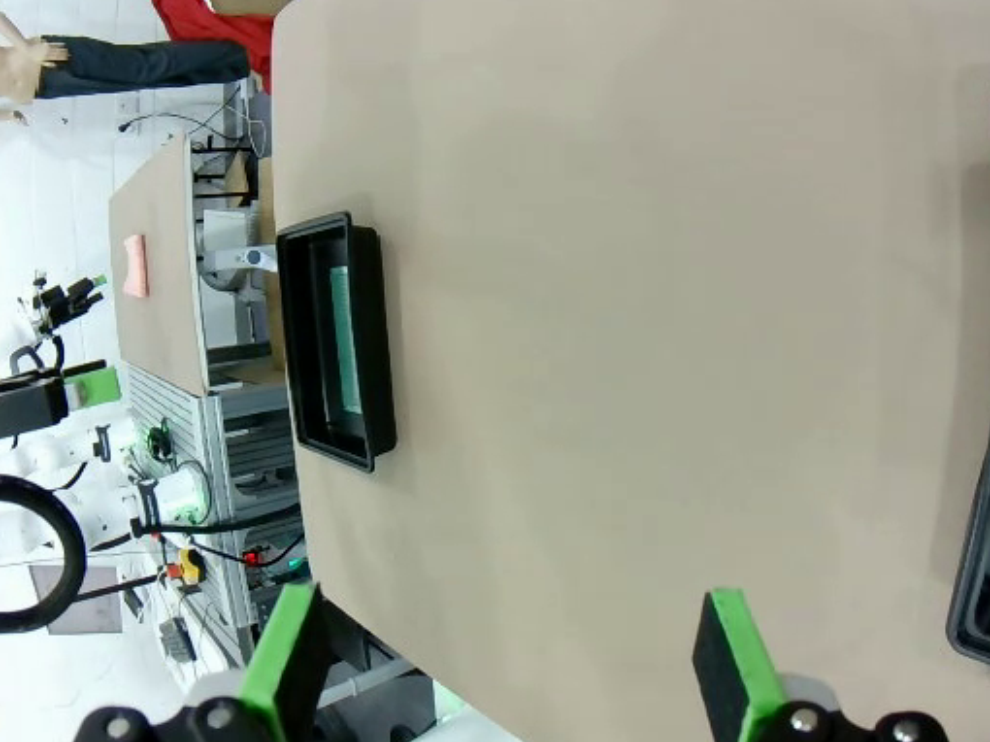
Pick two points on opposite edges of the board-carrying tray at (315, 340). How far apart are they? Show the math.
Physical size ~ 18.7 cm
Edge pixels: (326, 217), (346, 463)
Apparent size = sqrt((346 - 326)**2 + (463 - 217)**2) = 247 px
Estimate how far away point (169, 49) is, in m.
2.308
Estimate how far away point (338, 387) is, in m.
0.575
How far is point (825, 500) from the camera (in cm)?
26.6
